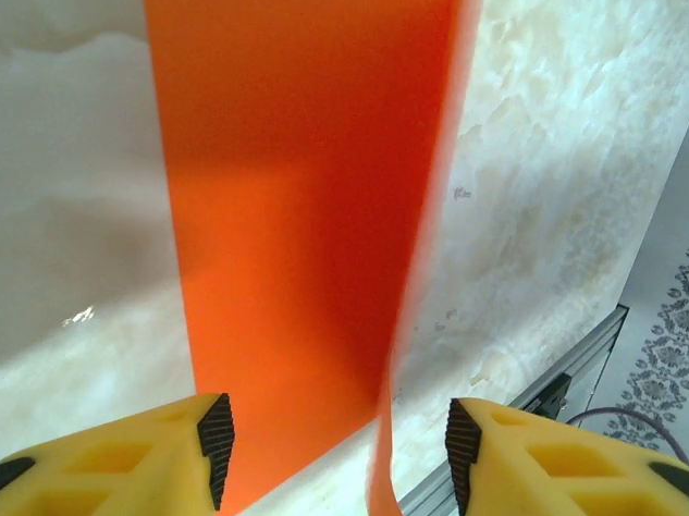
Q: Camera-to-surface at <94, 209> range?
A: approximately 9.6 centimetres
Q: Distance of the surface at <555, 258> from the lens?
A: approximately 32.7 centimetres
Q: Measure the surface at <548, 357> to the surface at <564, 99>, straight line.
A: approximately 26.9 centimetres
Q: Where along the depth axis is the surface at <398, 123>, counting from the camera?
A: approximately 15.5 centimetres
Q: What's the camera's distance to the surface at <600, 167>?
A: approximately 32.2 centimetres
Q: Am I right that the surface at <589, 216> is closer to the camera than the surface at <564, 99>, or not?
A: no
